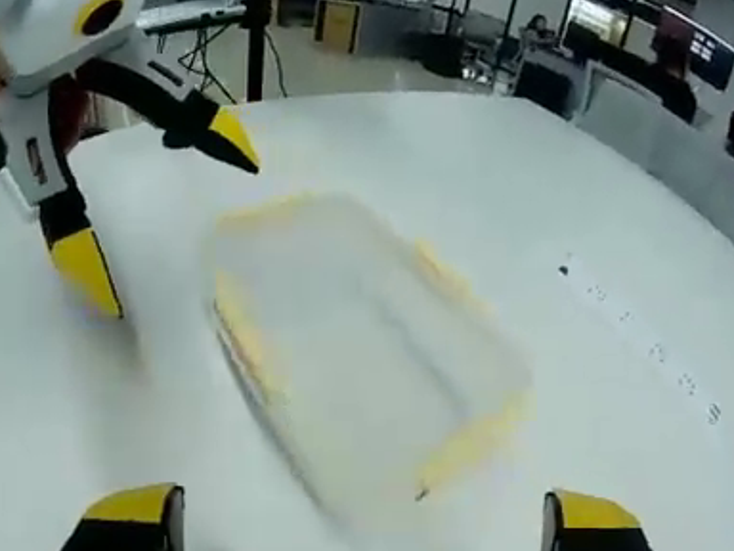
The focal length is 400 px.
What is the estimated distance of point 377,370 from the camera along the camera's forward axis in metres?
0.249

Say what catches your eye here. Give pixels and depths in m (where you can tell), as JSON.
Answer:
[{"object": "clear plastic food container", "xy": [364, 354]}, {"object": "round white table", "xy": [660, 289], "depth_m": 0.376}]

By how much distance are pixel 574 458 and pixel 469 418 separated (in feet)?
0.256

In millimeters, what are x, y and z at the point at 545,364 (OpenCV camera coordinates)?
(132, 64, 271)

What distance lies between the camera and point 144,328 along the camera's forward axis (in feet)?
0.796

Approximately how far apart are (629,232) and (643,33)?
4.717 metres

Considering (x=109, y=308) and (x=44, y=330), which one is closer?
(x=109, y=308)

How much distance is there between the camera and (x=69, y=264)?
0.502 feet

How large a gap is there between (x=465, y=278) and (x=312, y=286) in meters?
0.127

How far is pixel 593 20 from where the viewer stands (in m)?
3.481

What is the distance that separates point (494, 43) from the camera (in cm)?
425.2

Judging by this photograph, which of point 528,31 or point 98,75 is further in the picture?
point 528,31

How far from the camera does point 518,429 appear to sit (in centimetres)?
22.8

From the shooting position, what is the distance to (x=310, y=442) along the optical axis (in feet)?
0.674

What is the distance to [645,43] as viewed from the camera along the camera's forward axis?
315.7 centimetres

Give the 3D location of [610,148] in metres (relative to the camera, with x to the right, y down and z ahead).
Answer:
(0.566, -0.302, 0.780)

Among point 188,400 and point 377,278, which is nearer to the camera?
point 188,400

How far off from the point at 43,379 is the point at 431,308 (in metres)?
0.283
